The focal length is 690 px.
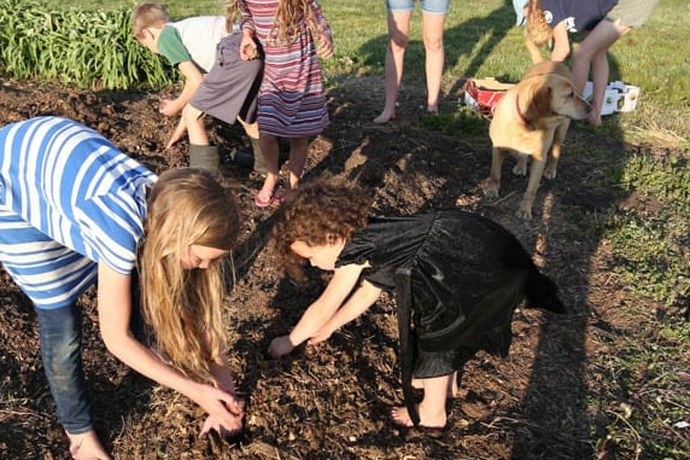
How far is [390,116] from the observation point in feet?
18.8

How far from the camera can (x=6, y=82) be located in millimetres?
5957

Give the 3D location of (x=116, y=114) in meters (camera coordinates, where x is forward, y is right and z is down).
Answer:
(5.25, -1.77, -0.89)

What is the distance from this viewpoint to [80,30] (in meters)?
6.09

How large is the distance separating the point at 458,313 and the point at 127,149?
3120 mm

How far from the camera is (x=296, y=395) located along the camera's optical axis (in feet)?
9.09

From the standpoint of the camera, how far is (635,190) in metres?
5.00

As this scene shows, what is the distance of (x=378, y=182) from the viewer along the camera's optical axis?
474 cm

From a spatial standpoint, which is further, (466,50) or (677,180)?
(466,50)

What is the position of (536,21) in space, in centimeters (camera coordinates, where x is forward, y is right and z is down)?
(568, 147, -161)

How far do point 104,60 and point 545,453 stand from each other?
191 inches

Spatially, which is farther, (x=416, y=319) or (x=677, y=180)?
(x=677, y=180)

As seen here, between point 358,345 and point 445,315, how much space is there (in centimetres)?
84

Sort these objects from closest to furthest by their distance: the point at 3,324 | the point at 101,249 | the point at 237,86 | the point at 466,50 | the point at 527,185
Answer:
the point at 101,249
the point at 3,324
the point at 237,86
the point at 527,185
the point at 466,50

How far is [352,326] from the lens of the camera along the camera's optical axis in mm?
3340

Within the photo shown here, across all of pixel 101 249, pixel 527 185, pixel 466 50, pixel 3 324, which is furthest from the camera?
pixel 466 50

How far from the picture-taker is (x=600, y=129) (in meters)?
6.10

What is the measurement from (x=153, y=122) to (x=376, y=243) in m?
3.25

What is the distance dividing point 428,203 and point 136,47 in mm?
3089

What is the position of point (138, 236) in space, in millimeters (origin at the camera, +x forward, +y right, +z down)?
(1831, -566, 17)

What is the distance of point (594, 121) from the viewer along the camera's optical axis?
20.1 ft

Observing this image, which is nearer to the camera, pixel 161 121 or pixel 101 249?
pixel 101 249

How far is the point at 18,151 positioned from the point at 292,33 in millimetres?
2226
